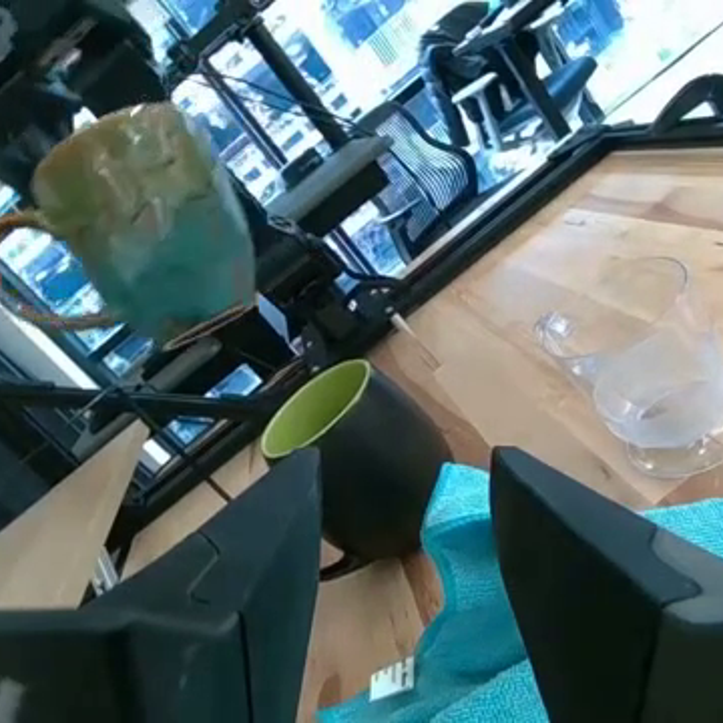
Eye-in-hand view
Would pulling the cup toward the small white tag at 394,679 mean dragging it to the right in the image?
No.
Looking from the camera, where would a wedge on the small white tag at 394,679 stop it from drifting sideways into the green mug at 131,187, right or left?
Left.
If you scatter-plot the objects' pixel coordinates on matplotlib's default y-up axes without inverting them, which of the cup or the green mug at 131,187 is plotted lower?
The green mug.
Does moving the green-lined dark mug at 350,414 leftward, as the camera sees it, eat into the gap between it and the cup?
No.
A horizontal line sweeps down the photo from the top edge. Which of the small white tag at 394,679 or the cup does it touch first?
The cup.
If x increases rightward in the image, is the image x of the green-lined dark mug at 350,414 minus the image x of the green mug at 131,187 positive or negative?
Positive.
